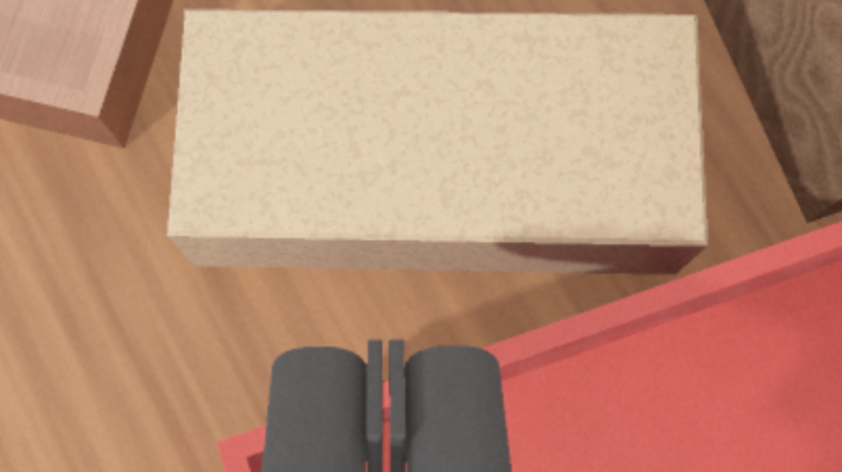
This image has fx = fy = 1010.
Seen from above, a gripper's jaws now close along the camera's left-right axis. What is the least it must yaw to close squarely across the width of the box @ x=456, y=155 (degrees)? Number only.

90

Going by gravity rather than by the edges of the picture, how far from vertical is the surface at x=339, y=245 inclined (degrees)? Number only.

2

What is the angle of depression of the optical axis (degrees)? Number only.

75

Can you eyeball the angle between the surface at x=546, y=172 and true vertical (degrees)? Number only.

90

